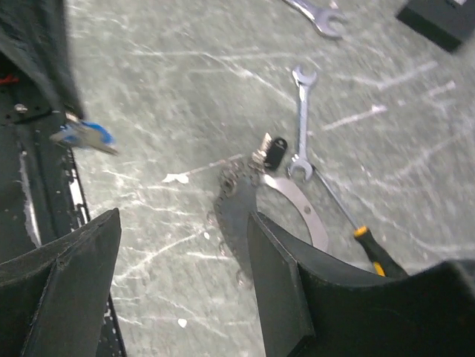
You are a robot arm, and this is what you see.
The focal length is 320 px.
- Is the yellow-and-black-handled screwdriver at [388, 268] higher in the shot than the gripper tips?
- no
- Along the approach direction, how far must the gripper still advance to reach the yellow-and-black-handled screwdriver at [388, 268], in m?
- 0.080 m
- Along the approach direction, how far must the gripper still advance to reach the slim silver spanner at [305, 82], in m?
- 0.313 m
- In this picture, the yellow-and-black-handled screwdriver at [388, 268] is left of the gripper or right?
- right
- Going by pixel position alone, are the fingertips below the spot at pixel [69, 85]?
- yes
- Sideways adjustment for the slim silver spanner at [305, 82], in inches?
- right by 6.2 in
